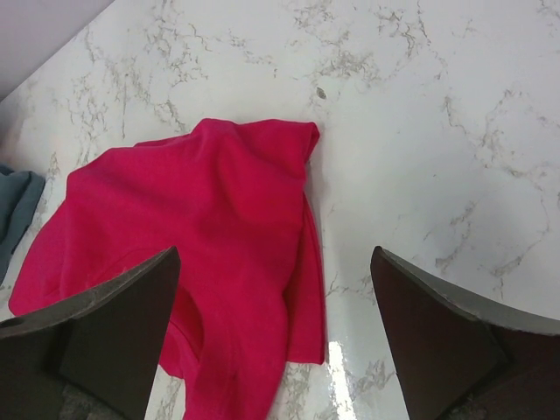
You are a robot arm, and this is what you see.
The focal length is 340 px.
Is it the case that point <514, 395> lies farther from the camera than point <424, 26>?
A: Yes
B: No
B
Depth-wise, point <388, 65> or point <409, 217>: which comes first?
A: point <409, 217>
B: point <388, 65>
A
From point <493, 290>, how far is point <524, 289>?
0.5 inches
Straight-line distance, point <409, 217> to point <136, 297>?
A: 6.2 inches
B: 9.1 inches
A
What is the true 3D distance from point <388, 65> to point <424, 26>?
A: 1.3 inches
B: 2.3 inches
C: 4.1 inches
D: 0.8 inches
A
How far is point <524, 289> from me, looking through this camera?
A: 6.5 inches
B: 3.4 inches
A
which is nearer, point <136, 297> or point <493, 290>
A: point <493, 290>
B: point <136, 297>
B
